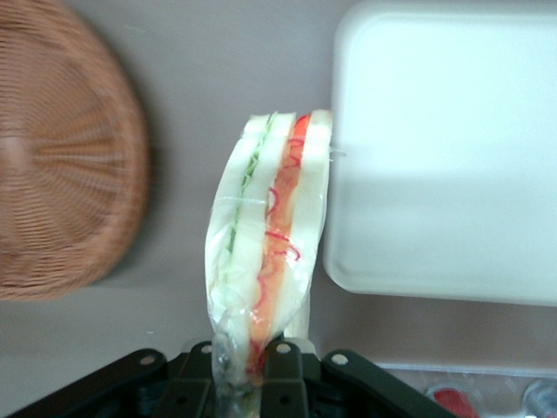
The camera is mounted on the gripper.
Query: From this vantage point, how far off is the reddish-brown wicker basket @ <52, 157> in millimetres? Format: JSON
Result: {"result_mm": 332}
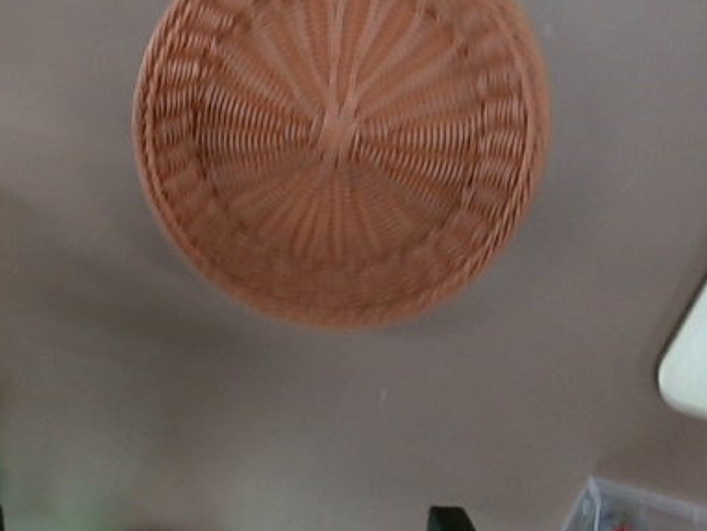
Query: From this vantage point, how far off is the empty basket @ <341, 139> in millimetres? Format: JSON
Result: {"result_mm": 557}
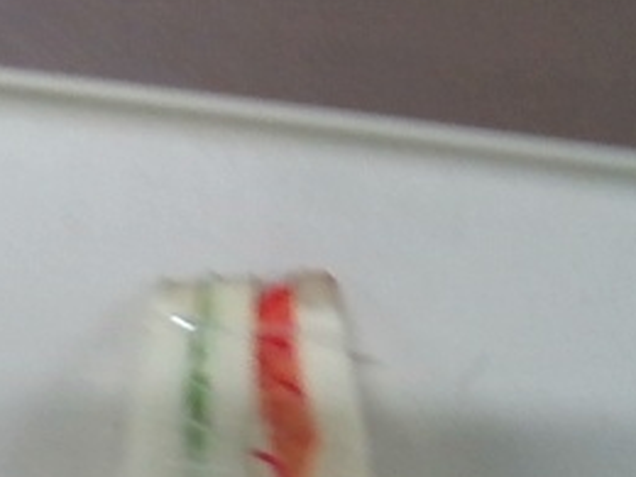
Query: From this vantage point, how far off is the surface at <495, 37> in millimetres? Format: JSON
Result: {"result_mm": 257}
